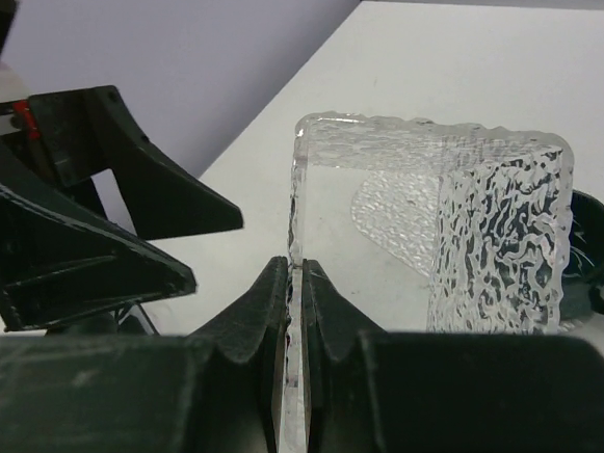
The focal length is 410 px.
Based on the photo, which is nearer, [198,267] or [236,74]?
[198,267]

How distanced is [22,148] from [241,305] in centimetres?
18.0

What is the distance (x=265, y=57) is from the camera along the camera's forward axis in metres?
0.808

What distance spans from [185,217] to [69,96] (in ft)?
0.314

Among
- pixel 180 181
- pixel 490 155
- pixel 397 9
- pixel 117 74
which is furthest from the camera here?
pixel 397 9

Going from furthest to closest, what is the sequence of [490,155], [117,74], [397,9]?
[397,9] → [117,74] → [490,155]

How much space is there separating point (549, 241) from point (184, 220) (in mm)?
200

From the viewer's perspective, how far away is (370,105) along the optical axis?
631 millimetres

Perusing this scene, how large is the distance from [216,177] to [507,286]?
0.632 meters

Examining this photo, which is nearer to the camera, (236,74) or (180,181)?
(180,181)

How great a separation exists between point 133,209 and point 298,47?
0.695 metres

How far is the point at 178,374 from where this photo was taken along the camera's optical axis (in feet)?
0.106

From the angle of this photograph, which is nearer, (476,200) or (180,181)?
(476,200)

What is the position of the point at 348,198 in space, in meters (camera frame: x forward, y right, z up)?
(0.549, 0.063, 0.037)

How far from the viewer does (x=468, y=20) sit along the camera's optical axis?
0.629m

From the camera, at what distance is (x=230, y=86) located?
2.584ft

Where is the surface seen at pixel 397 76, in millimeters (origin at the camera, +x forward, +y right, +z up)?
(636, 150, 236)

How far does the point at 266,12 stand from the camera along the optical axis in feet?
2.526

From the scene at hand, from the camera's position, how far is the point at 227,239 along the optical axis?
2.055ft

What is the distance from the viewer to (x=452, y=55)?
60.2 centimetres

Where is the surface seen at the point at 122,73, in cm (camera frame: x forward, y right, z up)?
(66.1, -29.5, 25.2)

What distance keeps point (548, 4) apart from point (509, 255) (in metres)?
0.605

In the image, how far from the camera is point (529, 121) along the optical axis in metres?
0.477
